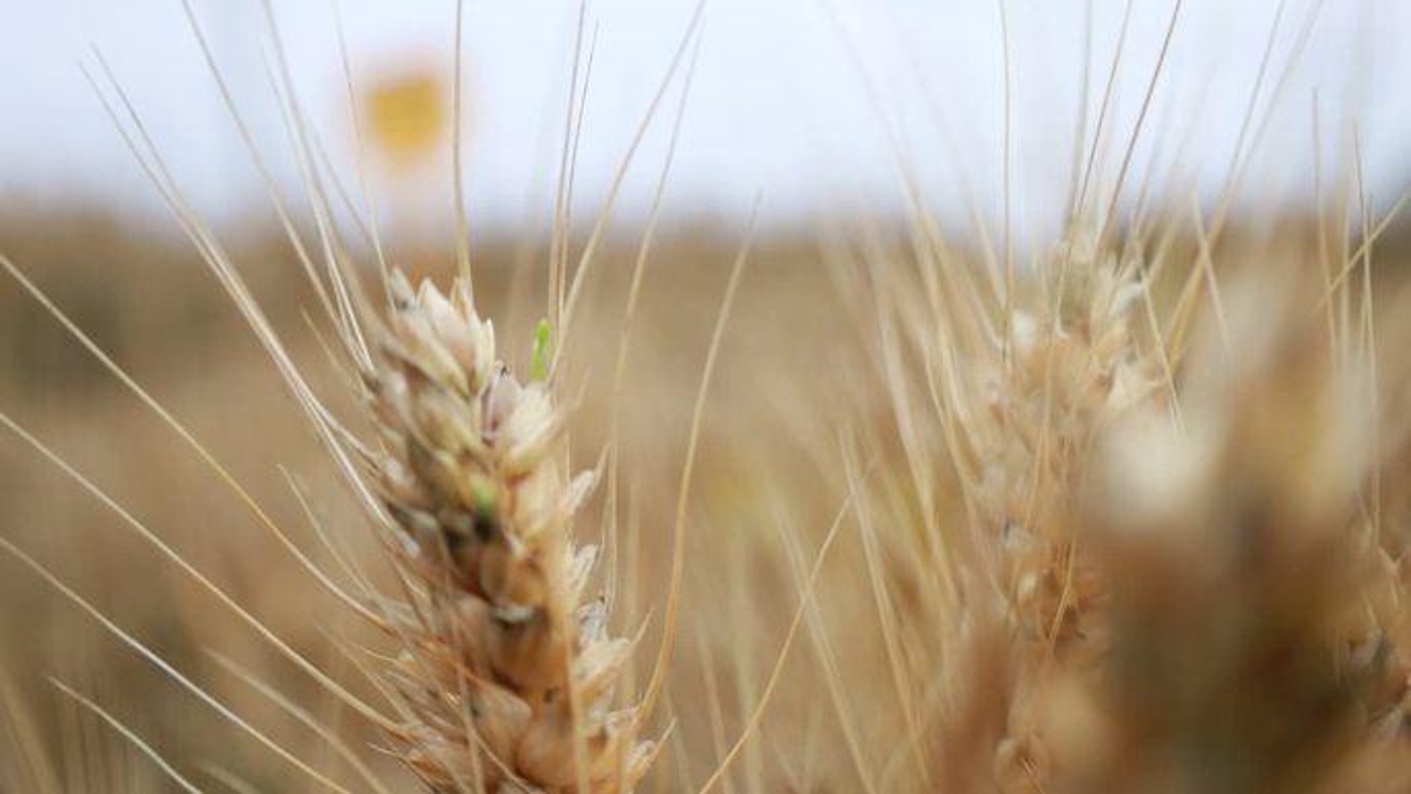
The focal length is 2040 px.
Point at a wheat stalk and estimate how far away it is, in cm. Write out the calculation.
Position in the image: (489, 568)
Endpoints: (423, 283), (543, 786)
Size in the image = √((543 − 423)² + (786 − 283)²) = 517 px
Physical size ≈ 4.6 cm
Distance from the camera = focal length × physical size ÷ size in the image = 2040 × 4.6 ÷ 517 = 18.2 cm
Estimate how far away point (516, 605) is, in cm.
18.0
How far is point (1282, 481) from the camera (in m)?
0.12
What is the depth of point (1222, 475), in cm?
12.1
